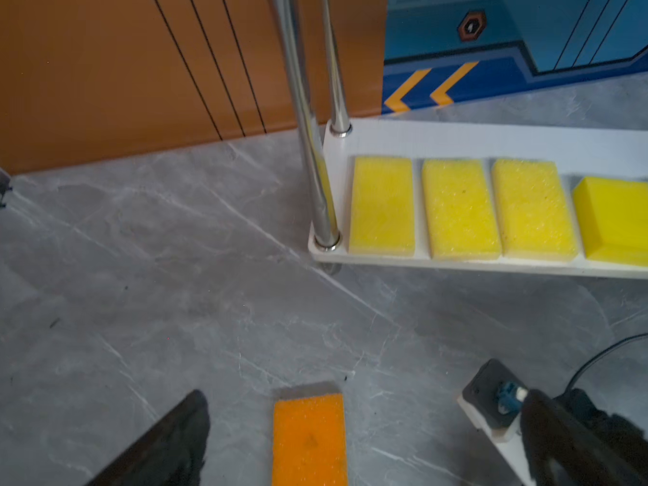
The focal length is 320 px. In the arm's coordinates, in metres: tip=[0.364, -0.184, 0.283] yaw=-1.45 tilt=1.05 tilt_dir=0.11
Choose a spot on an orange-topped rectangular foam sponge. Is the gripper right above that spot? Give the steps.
Orange-topped rectangular foam sponge: at (308, 430)
Spot straight below the gripper: (356, 444)
Error right in the picture ≈ -0.046 m
Error up in the picture ≈ 0.011 m
Picture right, in the arm's axes = (cos(yaw), sin(yaw)) = (cos(-1.45), sin(-1.45)) = (0.121, -0.993)
Picture up, in the arm's axes = (-sin(yaw), cos(yaw)) = (0.993, 0.121)
Move = error right * picture right + error up * picture up = -0.046 * (0.121, -0.993) + 0.011 * (0.993, 0.121) = (0.005, 0.047) m
New position = tip + move = (0.364, -0.184) + (0.005, 0.047) = (0.369, -0.137) m
Length of the move = sqrt(0.005^2 + 0.047^2) = 0.047 m
Lined up (within 0.02 m)? 0.047 >= 0.02, so no
